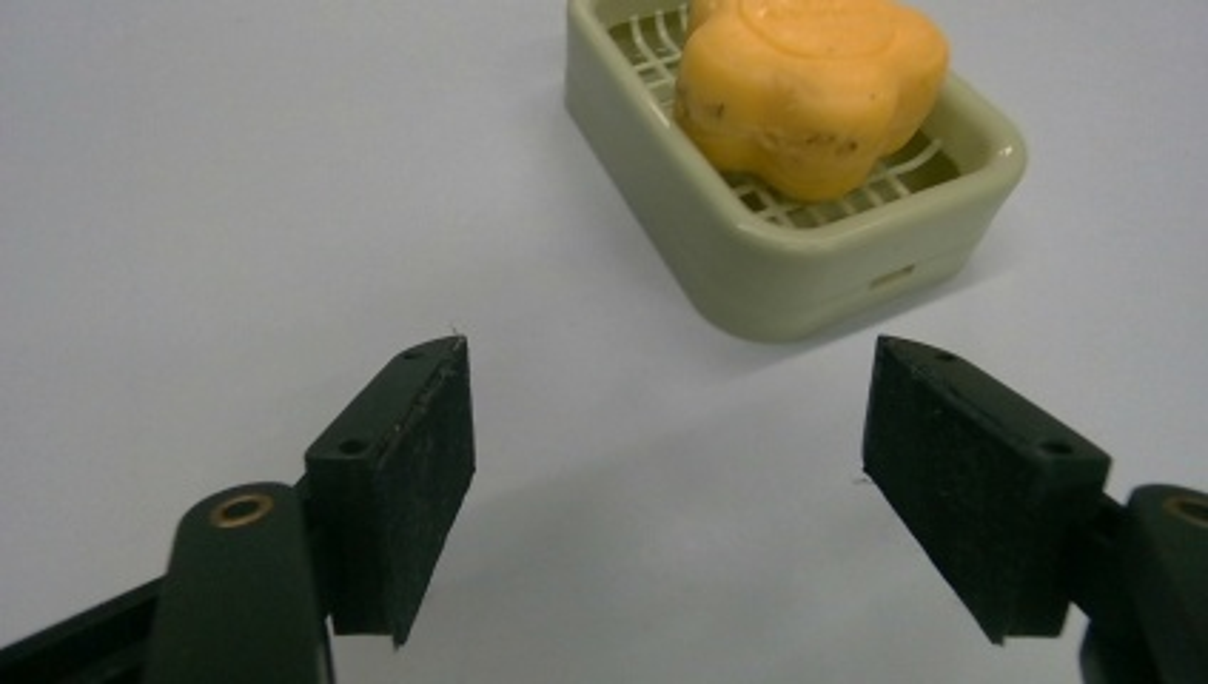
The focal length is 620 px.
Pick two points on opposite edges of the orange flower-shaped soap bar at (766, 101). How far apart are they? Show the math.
Actual span ≈ 6.1 cm
Endpoints: (676, 101), (933, 101)
Span in the image = 933 − 676 = 257 px
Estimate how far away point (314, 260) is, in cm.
16.7
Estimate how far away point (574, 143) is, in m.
0.193
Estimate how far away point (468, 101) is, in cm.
20.4
